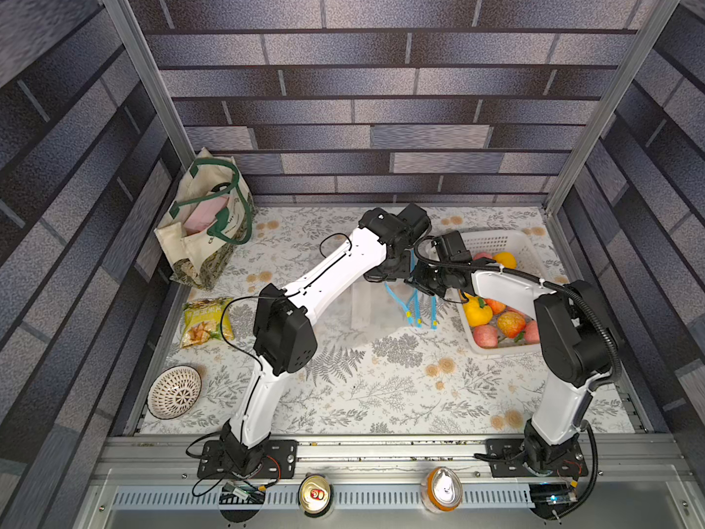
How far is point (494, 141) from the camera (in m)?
1.095
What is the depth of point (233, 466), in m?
0.694
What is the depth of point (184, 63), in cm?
89.8
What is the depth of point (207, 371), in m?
0.885
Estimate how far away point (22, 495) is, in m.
0.582
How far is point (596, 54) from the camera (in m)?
0.892
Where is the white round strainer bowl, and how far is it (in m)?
(174, 391), 0.831 m
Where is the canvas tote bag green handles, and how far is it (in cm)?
(212, 217), 92.1 cm
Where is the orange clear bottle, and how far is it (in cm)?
(442, 490), 62.5 cm
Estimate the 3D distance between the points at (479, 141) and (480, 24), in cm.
33.7
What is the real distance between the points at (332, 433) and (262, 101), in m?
0.858
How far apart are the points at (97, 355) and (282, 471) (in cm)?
45.6
